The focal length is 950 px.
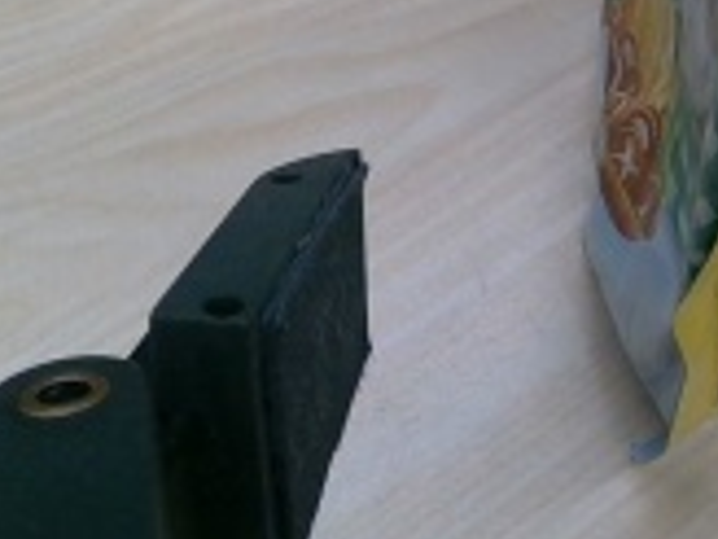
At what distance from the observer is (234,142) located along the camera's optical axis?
21.1cm

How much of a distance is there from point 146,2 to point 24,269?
0.079m

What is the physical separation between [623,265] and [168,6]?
5.34 inches

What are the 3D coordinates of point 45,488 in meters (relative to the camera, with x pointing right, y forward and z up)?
(-0.020, 0.067, -0.014)

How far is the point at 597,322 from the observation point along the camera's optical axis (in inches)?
7.01

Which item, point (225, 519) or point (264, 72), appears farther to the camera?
point (264, 72)

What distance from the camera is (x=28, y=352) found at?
18.4 centimetres

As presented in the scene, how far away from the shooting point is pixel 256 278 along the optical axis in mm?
82

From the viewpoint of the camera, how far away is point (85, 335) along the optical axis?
0.185 meters

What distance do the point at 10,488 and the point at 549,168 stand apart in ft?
0.497

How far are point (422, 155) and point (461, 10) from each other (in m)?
0.049

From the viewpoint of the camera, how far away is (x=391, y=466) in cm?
16.5

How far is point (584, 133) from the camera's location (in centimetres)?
20.6

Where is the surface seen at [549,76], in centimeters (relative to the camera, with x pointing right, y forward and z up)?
(4.5, 21.7, 4.5)

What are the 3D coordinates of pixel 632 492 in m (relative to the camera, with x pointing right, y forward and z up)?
(0.046, 0.158, -0.038)

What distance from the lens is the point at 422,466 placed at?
164mm

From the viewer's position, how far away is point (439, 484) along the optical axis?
16.2 cm

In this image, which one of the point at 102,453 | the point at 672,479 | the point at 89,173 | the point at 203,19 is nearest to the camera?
the point at 102,453

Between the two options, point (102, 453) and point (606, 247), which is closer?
point (102, 453)

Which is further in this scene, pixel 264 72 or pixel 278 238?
pixel 264 72

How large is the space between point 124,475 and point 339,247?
0.116ft

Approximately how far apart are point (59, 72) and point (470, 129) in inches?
3.67

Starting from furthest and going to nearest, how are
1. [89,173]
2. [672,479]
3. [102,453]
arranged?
[89,173] → [672,479] → [102,453]
